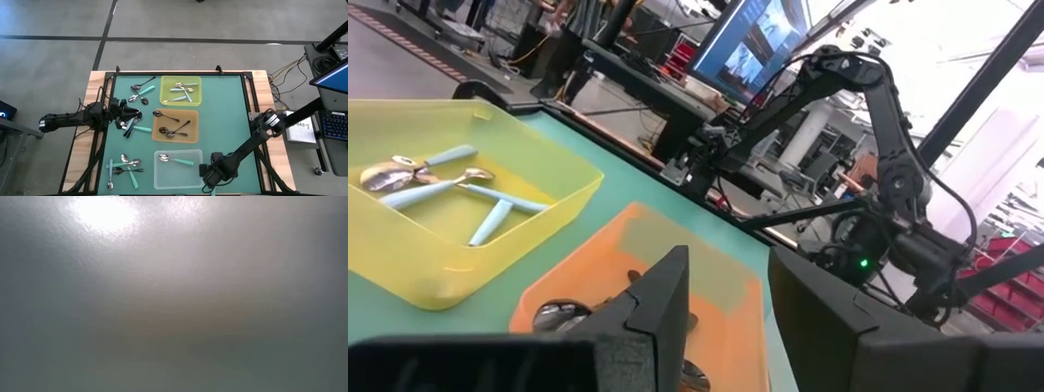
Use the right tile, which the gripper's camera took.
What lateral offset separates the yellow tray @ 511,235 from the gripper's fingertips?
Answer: left by 7 inches
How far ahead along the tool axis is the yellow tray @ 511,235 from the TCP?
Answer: approx. 7 inches
